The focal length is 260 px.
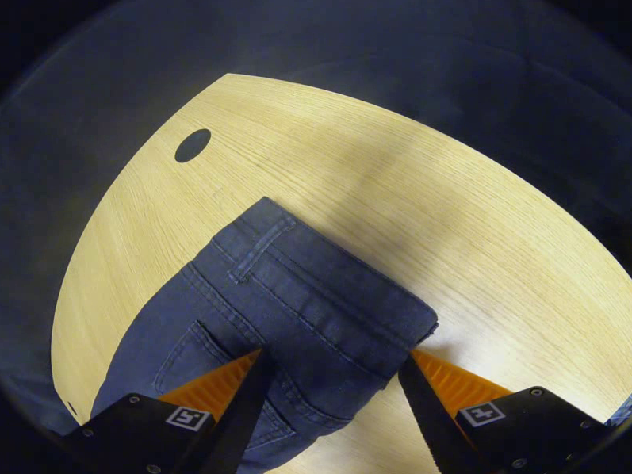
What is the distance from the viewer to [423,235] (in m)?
0.146

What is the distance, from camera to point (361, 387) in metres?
0.116

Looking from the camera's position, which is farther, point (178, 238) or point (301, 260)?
point (178, 238)

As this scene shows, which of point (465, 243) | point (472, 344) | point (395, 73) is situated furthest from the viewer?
point (395, 73)

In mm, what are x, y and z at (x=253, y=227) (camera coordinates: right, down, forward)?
(-45, -8, 179)

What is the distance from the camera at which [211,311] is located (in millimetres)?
163

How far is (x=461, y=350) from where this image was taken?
11.3cm

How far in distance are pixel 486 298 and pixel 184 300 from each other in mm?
211

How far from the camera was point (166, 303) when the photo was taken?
0.590 feet

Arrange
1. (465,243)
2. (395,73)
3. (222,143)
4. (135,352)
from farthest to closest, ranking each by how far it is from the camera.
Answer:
(395,73), (222,143), (135,352), (465,243)

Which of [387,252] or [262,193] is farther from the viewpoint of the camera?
[262,193]

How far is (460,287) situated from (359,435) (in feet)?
0.413

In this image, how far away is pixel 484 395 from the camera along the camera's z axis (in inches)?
2.63

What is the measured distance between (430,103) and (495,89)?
15.8 cm

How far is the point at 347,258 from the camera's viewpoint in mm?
152

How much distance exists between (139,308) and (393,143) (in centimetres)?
29.8

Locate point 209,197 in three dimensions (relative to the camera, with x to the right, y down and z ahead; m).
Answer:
(-0.100, -0.043, 0.222)

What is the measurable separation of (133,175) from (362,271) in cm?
36.8

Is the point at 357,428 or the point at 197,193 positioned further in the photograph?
the point at 197,193

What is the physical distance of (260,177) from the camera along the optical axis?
20.9 cm

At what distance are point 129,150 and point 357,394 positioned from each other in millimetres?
461

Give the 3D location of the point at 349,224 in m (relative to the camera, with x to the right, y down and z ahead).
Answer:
(0.022, -0.009, 0.165)

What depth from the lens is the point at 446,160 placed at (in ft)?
0.518
